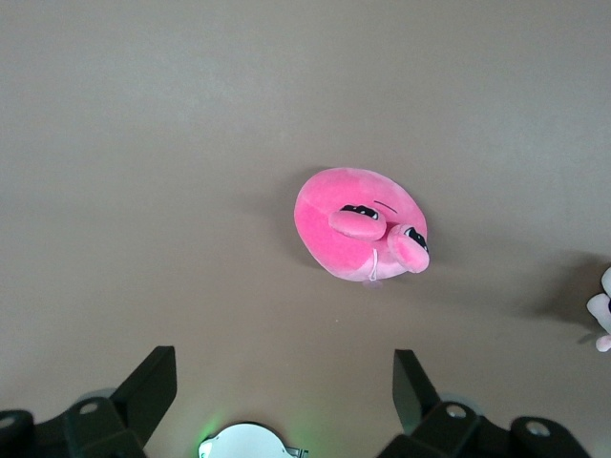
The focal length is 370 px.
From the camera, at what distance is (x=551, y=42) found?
52.8cm

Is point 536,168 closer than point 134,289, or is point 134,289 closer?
point 536,168

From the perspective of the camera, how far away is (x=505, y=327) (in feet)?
2.042

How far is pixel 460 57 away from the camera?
53.9 centimetres

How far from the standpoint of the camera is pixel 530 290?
1.993 feet

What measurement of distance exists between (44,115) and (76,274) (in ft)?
0.884

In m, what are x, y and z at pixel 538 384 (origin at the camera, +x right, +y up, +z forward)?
(0.403, -0.264, 0.639)

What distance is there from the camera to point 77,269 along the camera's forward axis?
0.648 m

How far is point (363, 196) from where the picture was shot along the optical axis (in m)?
0.471

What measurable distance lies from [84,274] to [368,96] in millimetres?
568

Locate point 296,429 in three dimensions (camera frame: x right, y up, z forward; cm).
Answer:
(-2.2, -36.8, 68.8)

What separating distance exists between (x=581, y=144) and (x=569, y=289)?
0.233 m

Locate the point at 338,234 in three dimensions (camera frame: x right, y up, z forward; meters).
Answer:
(0.038, -0.002, 0.465)

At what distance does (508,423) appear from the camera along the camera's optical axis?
65.3 cm

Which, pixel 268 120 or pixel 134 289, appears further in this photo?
pixel 134 289

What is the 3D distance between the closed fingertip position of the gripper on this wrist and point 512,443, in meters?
0.093

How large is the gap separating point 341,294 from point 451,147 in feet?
0.962

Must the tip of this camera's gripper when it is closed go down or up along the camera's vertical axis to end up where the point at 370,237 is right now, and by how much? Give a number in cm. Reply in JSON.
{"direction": "up", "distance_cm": 5.8}

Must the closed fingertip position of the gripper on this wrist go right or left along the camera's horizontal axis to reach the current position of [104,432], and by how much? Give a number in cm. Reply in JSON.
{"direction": "left", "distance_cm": 4.3}

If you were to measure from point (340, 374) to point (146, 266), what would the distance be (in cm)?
38.9

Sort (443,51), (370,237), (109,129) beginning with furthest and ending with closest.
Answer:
(109,129), (443,51), (370,237)

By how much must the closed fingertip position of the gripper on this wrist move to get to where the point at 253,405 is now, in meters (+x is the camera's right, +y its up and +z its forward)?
(-0.091, -0.257, 0.519)

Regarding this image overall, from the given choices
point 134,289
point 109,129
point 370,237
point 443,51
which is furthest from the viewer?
point 134,289

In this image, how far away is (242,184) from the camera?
0.599 metres

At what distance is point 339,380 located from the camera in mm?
660

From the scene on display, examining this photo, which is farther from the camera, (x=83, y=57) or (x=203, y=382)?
(x=203, y=382)

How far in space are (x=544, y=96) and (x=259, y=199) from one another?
1.507 ft
